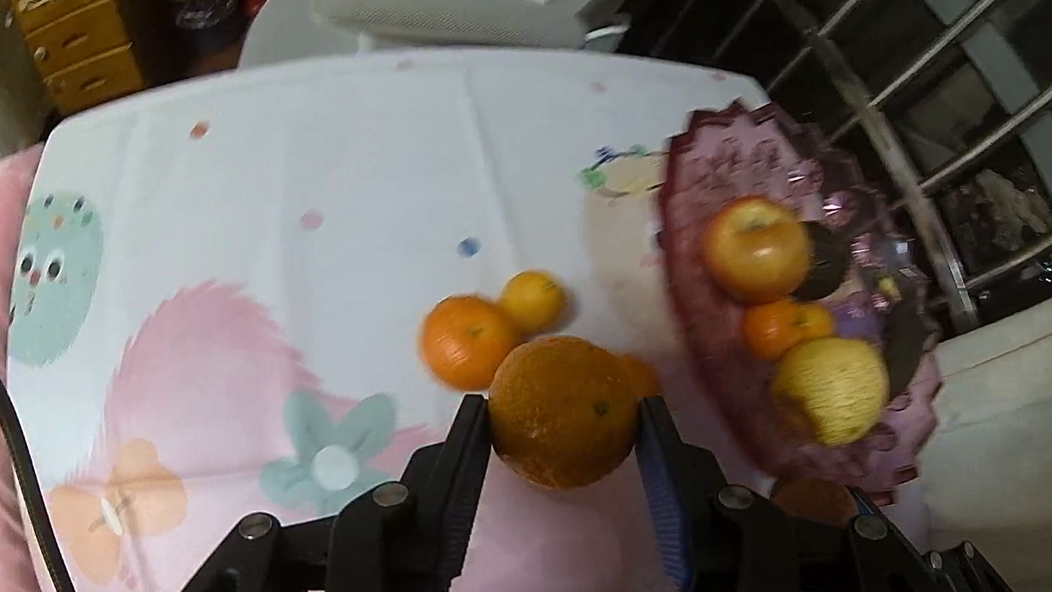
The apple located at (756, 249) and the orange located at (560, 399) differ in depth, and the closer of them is the orange.
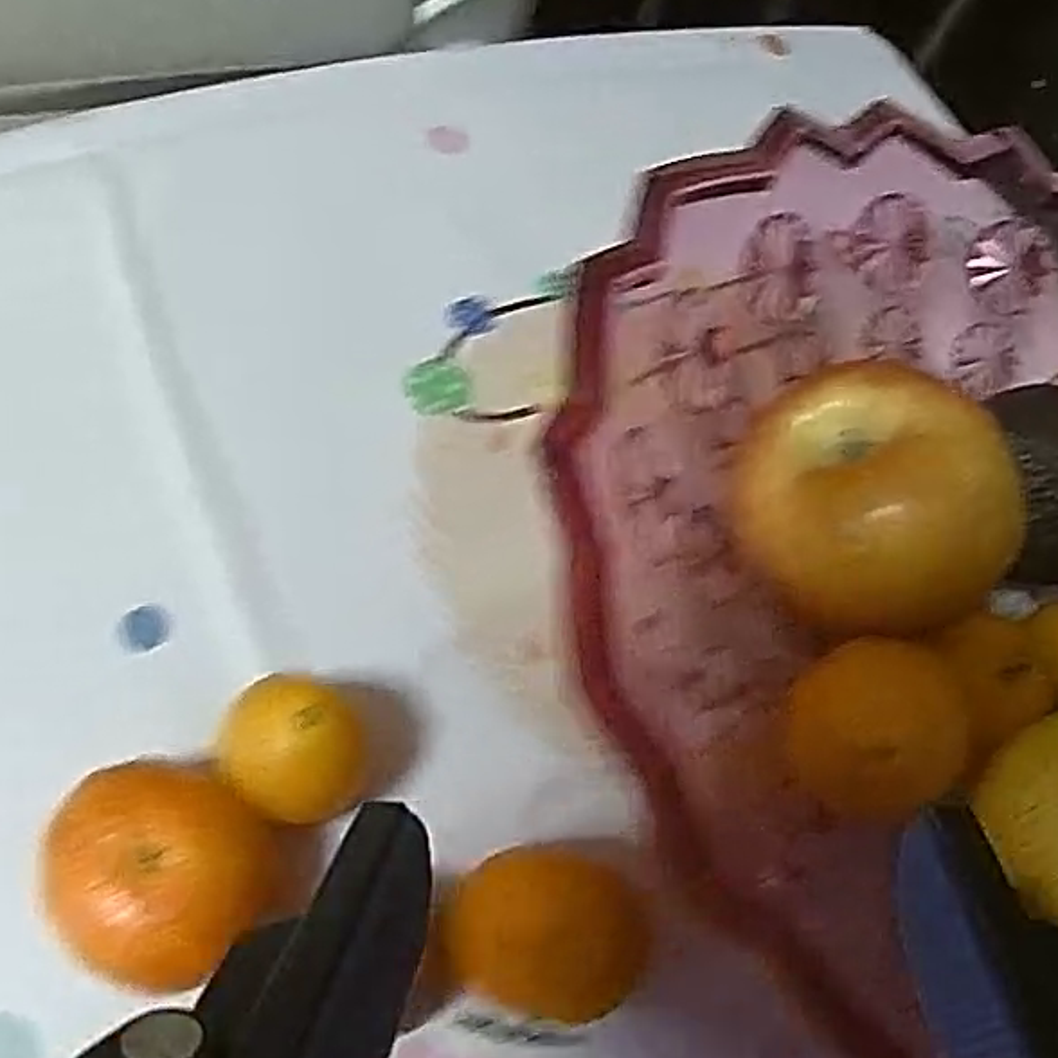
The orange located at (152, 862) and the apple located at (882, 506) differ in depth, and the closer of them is the orange.
